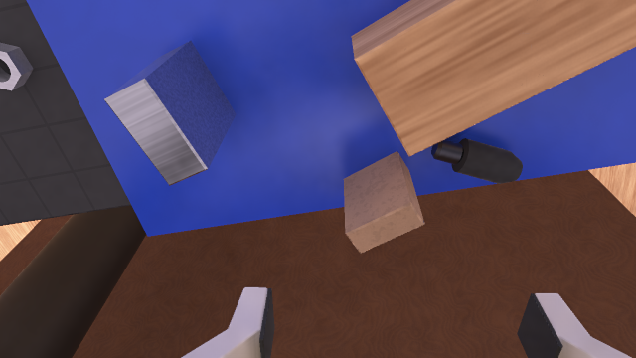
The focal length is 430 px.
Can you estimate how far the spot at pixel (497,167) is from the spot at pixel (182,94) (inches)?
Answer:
6.0 inches
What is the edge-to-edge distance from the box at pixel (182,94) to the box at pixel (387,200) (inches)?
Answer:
2.7 inches
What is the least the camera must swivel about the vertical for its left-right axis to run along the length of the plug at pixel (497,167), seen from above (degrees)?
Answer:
16°
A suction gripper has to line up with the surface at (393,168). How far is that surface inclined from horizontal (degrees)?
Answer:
90°
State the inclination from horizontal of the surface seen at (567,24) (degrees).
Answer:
0°
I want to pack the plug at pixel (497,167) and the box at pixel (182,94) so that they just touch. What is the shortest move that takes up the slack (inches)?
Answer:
4.0 inches
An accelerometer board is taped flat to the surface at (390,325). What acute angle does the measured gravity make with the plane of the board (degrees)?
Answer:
0°
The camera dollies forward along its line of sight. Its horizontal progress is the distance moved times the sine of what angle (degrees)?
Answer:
31°
